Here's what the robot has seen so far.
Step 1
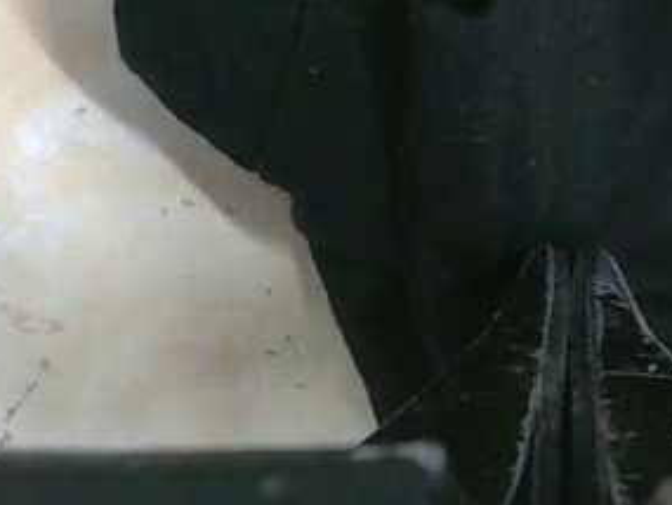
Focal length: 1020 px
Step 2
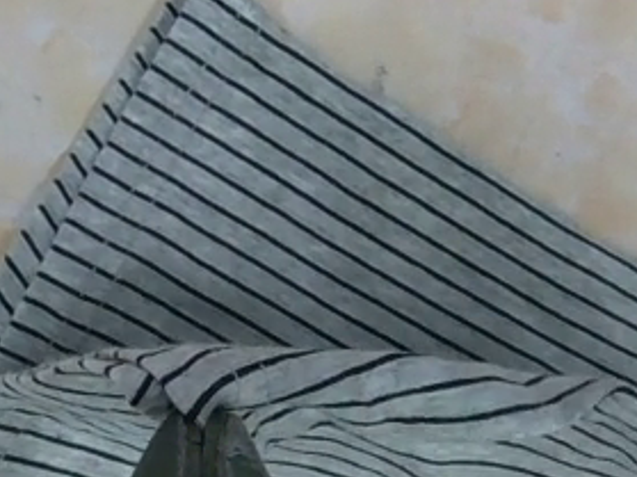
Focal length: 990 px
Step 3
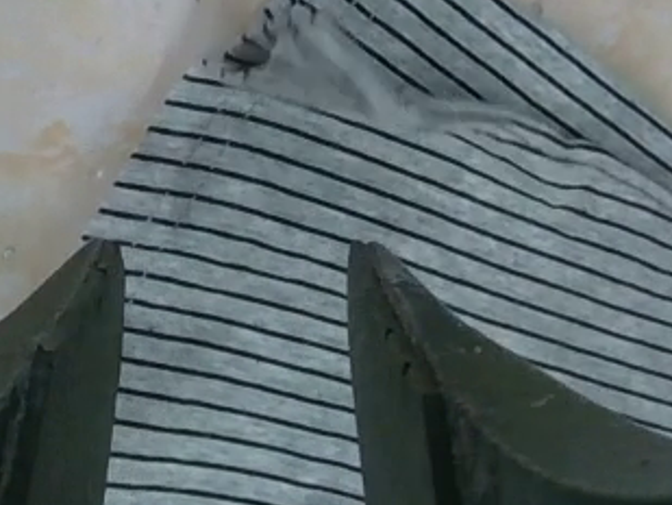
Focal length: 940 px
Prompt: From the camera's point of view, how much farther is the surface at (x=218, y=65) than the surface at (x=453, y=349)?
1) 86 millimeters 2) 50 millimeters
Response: 1) 86 millimeters

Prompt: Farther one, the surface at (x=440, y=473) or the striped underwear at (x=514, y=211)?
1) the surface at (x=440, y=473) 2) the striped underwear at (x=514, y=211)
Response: 2) the striped underwear at (x=514, y=211)

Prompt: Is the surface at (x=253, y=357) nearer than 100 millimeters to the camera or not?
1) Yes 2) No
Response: 2) No

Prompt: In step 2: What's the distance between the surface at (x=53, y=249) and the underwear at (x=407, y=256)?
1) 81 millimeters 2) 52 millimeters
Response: 1) 81 millimeters

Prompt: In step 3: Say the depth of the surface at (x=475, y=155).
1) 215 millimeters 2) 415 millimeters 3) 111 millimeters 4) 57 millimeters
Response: 1) 215 millimeters

